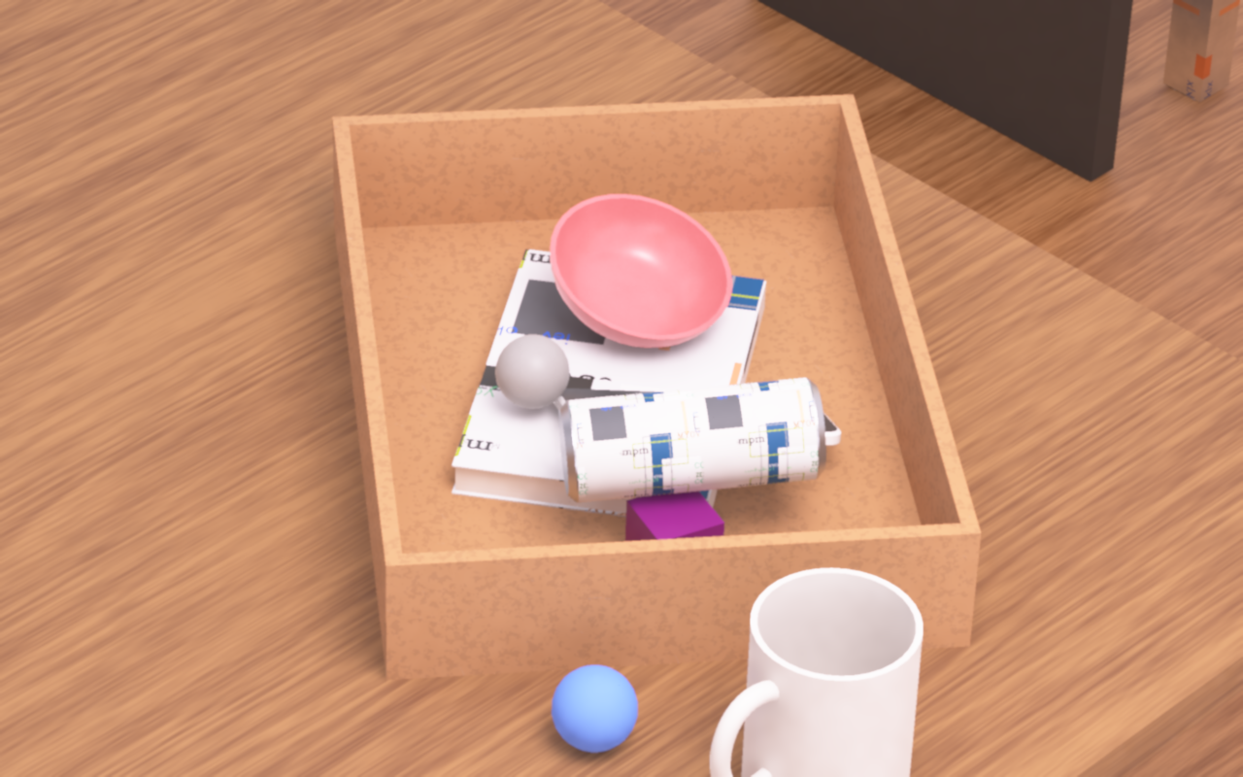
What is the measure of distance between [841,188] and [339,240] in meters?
0.292

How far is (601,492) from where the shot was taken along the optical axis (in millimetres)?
2227

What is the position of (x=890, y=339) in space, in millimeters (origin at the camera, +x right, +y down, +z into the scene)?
(147, -27, 2362)

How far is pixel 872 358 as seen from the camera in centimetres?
241.2

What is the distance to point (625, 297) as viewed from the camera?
2.399m

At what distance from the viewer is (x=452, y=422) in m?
2.356

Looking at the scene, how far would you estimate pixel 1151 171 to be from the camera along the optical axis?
375.6 cm

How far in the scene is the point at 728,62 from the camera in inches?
152.53

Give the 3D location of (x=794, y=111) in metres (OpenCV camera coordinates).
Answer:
(0.100, -0.159, 2.485)

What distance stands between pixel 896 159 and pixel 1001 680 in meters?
1.595

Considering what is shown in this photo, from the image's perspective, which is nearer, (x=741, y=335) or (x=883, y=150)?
(x=741, y=335)

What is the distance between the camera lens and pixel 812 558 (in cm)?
217.5

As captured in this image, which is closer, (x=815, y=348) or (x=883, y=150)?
(x=815, y=348)

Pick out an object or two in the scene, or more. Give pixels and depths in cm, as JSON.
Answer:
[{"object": "can", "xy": [692, 440], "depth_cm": 221.8}, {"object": "ball", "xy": [594, 708], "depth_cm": 212.4}]

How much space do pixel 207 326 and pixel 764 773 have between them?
1.623 ft

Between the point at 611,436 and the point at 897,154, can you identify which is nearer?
the point at 611,436

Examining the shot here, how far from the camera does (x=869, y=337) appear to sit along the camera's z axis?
2427 mm

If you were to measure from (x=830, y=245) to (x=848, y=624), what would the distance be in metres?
0.419
